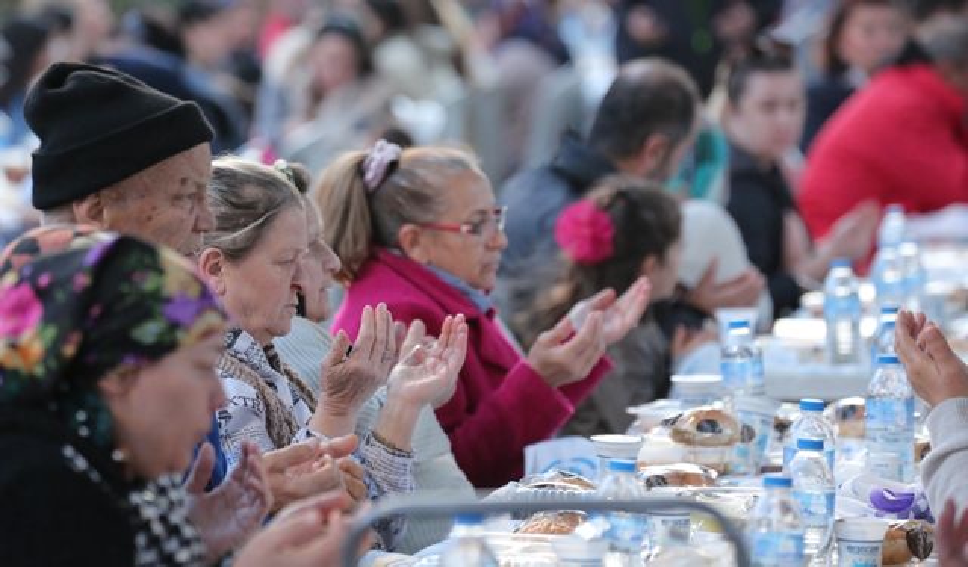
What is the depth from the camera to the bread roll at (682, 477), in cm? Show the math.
Edge pixels: (639, 477), (716, 473)
Actual size across the view ≈ 16.0 cm
Apparent size = √((716 - 639)² + (477 - 473)²) = 77 px
Focal length ≈ 3410 px
Depth = focal length · actual size / apparent size = 3410 · 16.0 / 77 = 708.6 cm
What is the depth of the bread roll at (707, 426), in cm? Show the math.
Edge pixels: (665, 424), (740, 424)
Actual size across the view ≈ 17.0 cm
Apparent size = 740 - 665 = 75 px
Depth = focal length · actual size / apparent size = 3410 · 17.0 / 75 = 772.9 cm
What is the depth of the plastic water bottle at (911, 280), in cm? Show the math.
Edge pixels: (910, 241), (918, 311)
Actual size across the view ≈ 25.2 cm
Apparent size = √((918 - 910)² + (311 - 241)²) = 70 px
Depth = focal length · actual size / apparent size = 3410 · 25.2 / 70 = 1227.6 cm
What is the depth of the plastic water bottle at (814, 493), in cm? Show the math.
Edge pixels: (799, 437), (826, 564)
Actual size across the view ≈ 22.8 cm
Apparent size = √((826 - 799)² + (564 - 437)²) = 130 px
Depth = focal length · actual size / apparent size = 3410 · 22.8 / 130 = 598.1 cm
